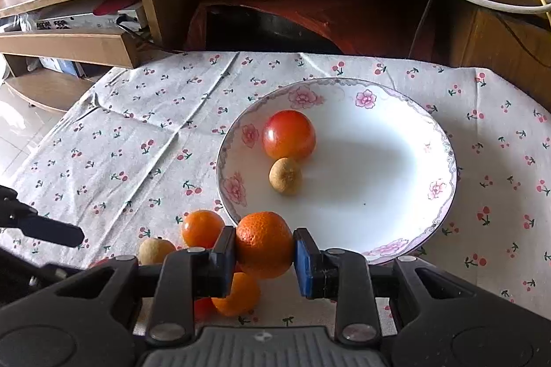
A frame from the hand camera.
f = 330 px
To reach the white flowered plate at <405, 214>, the small brown fruit at <285, 176> would have to move horizontally in the image, toward the right.
The red tomato at <288, 134>, when compared with the cherry-print cloth at <138, 157> in the photo, sits on the right.
Vertical direction in the photo, the red tomato at <288, 134> to the white flowered plate at <405, 214>: down.
